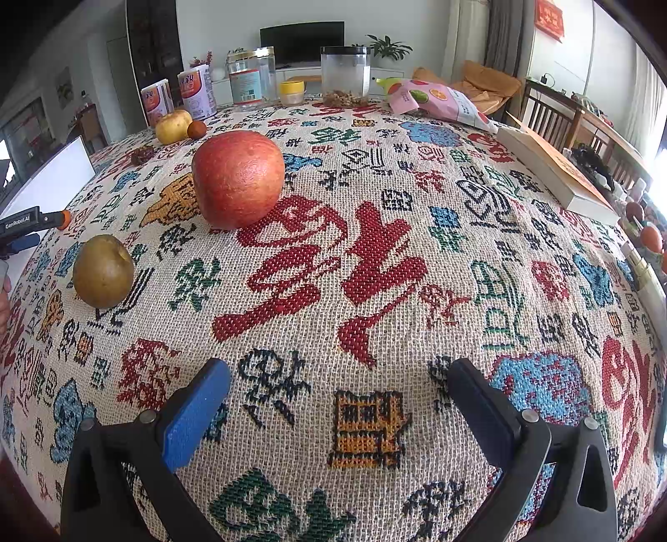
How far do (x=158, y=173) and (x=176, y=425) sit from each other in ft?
1.012

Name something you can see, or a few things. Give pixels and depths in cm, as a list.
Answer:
- snack bag (438, 100): 30.4 cm

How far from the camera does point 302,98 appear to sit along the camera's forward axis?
14.60 inches

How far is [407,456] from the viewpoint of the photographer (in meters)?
0.086

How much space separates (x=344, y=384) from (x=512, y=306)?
108 mm

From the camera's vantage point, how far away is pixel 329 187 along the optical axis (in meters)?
0.189

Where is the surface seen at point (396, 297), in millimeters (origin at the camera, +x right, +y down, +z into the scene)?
(31, 6, 134)

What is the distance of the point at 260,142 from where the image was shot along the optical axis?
130mm

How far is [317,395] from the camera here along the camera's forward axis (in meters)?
0.104

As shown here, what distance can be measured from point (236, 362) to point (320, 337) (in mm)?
43

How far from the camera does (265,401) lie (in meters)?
0.102

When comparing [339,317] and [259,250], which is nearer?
[339,317]

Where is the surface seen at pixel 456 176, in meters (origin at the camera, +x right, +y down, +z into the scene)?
(0.117, -0.108, 0.217)

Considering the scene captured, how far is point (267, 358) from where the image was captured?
11.4 cm

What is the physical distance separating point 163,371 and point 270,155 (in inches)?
5.30

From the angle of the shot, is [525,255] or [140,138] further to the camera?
[140,138]

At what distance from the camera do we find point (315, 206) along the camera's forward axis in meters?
0.182

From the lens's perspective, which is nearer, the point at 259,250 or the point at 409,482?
the point at 409,482
